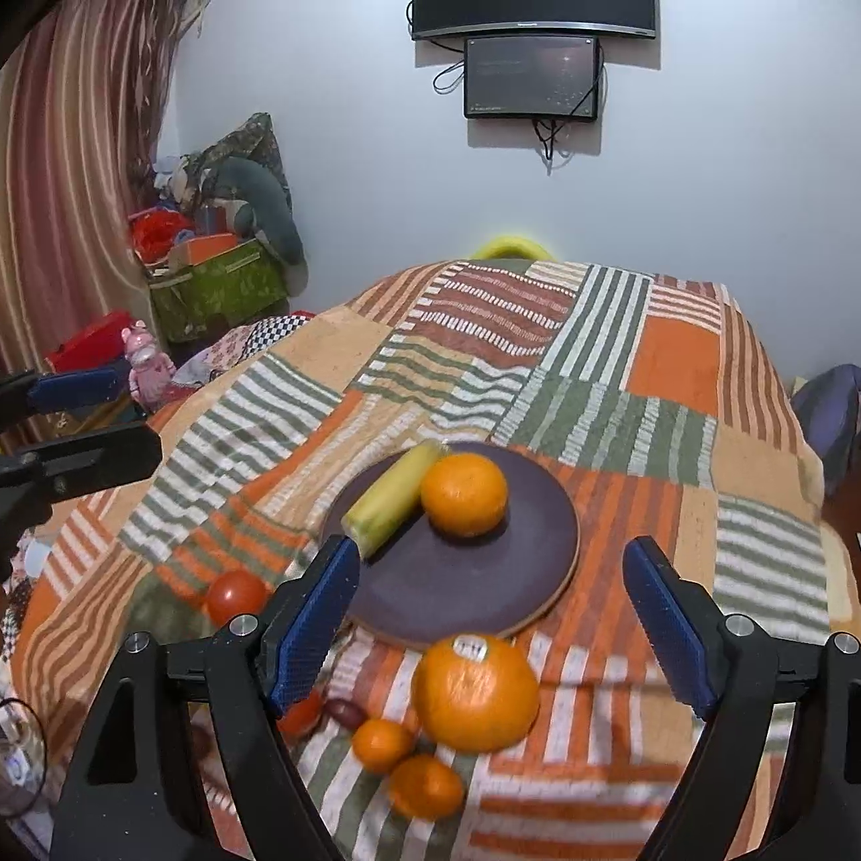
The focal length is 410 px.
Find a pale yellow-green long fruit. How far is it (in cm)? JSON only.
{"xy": [385, 506], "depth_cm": 29.2}
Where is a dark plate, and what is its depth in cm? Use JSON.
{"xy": [428, 587], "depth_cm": 27.2}
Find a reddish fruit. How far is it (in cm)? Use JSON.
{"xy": [237, 593], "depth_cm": 22.0}
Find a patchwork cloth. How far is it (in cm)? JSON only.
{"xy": [638, 387], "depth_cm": 44.5}
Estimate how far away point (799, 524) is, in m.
0.296
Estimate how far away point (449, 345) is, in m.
0.497
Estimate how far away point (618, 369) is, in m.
0.463
